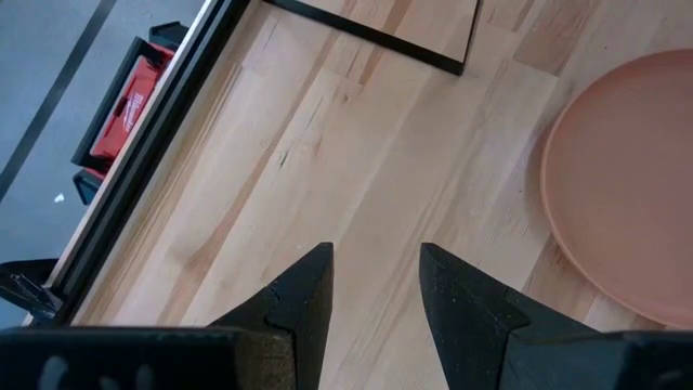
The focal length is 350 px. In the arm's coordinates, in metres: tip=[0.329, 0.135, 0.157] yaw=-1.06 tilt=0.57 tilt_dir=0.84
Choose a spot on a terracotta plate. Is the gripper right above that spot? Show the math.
Terracotta plate: at (617, 163)
Where the gripper would land: (407, 263)
Offset right in the picture: about 0.154 m
Offset up in the picture: about 0.071 m
Picture right, in the arm's axes = (cos(yaw), sin(yaw)) = (cos(-1.06), sin(-1.06)) = (0.489, -0.872)
Picture up, in the arm's axes = (-sin(yaw), cos(yaw)) = (0.872, 0.489)
Move = offset right * picture right + offset up * picture up = 0.154 * (0.489, -0.872) + 0.071 * (0.872, 0.489) = (0.137, -0.100) m
Goal = tip + move = (0.329, 0.135) + (0.137, -0.100) = (0.466, 0.035) m
Distance to move = sqrt(0.137^2 + (-0.100)^2) = 0.170 m
Lined up (within 0.02 m)? 0.170 >= 0.02, so no
